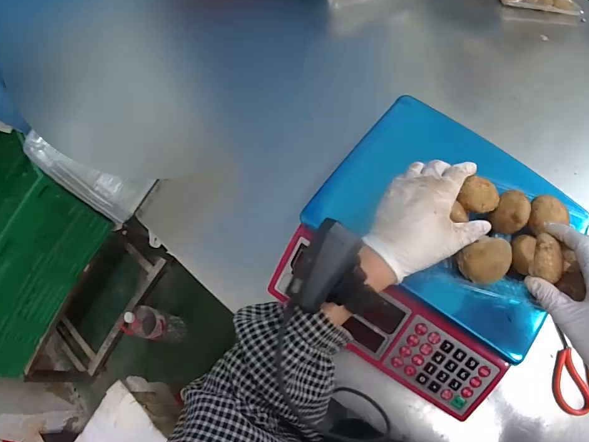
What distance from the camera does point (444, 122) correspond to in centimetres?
44.7

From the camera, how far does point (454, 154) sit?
427mm

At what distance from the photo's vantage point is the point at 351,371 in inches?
18.20

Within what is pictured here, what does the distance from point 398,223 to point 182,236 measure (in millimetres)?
436

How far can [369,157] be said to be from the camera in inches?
17.56

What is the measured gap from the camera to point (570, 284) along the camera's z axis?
0.834ft

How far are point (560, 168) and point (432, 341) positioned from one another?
37.1cm

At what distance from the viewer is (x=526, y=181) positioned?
0.394 m

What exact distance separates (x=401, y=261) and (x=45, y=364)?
1697mm

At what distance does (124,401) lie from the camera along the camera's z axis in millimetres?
621

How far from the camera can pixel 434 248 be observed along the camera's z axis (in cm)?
31.5

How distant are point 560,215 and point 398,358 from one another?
0.247 meters

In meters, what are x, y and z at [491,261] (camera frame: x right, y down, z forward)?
(0.194, 0.037, 0.343)

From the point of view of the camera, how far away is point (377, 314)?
42.1 centimetres

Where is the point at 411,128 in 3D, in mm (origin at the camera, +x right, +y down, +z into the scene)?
(139, -118, 451)

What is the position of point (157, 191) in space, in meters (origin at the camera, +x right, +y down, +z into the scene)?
(-0.232, -0.055, 0.618)

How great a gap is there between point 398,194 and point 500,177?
155 millimetres
